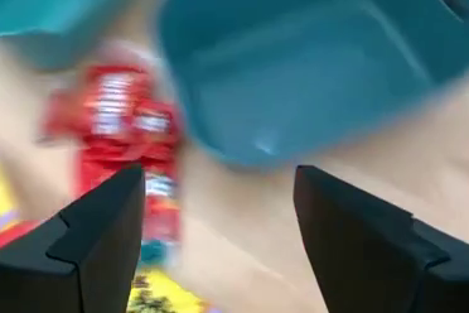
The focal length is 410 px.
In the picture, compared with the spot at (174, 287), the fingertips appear higher.
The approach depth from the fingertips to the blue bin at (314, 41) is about 0.243 meters.
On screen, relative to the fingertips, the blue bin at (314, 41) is higher.
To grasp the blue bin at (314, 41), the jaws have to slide right.
